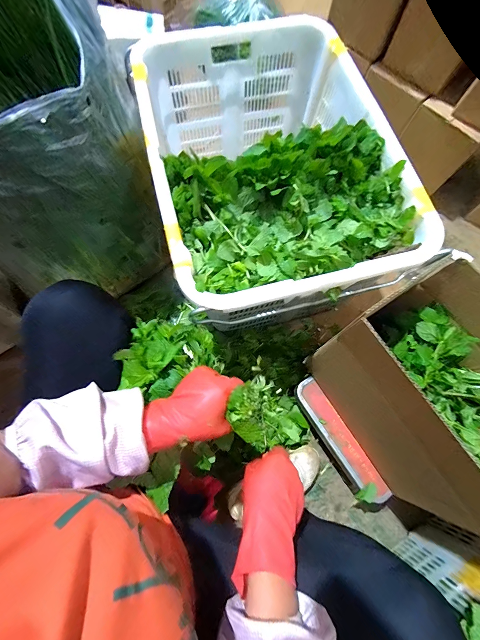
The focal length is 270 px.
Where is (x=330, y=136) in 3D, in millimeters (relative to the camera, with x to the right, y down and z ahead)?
(168, -340, 504)

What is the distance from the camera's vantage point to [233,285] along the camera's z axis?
0.481 m

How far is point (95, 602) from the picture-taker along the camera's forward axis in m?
0.158

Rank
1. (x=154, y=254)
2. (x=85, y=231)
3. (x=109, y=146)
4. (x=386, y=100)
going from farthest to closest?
(x=386, y=100) > (x=154, y=254) > (x=85, y=231) > (x=109, y=146)

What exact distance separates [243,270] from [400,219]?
31.0 centimetres

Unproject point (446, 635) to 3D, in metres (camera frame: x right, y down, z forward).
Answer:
(0.202, 0.307, 0.266)

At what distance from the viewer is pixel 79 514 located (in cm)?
19.0

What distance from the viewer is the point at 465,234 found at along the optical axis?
0.847 metres

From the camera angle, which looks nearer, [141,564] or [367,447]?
[141,564]

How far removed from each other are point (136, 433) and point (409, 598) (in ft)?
1.116

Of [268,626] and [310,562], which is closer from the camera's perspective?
[268,626]

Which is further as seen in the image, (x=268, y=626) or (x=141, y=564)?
(x=268, y=626)

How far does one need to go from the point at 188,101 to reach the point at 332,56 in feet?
1.178

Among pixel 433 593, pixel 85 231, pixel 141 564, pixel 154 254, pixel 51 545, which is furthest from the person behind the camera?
pixel 154 254

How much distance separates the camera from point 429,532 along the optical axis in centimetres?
57.0

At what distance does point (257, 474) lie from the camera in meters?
0.342

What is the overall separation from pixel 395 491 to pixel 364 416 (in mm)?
139

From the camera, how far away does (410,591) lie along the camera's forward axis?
0.292m

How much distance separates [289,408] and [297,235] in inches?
15.79

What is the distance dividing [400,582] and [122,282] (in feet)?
2.366

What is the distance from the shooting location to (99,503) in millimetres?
205

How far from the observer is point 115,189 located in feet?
1.707

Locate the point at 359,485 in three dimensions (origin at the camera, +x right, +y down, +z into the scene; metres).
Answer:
(0.249, 0.343, 0.565)
